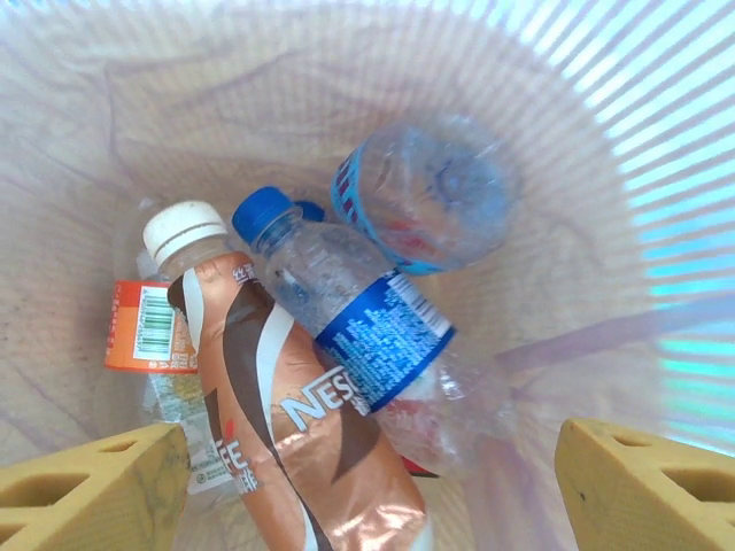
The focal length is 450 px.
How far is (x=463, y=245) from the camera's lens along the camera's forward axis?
174mm

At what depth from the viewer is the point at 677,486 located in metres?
0.06

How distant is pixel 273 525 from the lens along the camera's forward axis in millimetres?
154

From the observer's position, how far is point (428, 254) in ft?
0.59

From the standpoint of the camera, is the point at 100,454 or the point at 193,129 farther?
the point at 193,129

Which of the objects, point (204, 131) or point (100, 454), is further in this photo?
point (204, 131)

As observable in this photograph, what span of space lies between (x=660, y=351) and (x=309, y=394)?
0.11 m

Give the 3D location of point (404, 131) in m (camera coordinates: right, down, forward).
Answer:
(0.016, -0.054, 0.170)

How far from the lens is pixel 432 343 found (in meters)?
0.19

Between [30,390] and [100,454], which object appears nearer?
[100,454]

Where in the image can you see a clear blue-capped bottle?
[368, 333]

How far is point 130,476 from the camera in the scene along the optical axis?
2.90 inches

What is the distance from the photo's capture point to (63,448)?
203mm

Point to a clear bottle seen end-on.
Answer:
[431, 189]

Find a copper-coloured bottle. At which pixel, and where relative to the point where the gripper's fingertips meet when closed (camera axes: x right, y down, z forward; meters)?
[300,426], offset (-0.023, 0.017, 0.062)

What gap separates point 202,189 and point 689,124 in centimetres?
21.9

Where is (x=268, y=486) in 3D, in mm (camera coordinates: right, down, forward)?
(-32, 72, 154)

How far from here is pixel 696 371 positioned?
12.0cm

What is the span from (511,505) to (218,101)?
0.21 metres

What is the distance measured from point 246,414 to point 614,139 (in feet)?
0.48
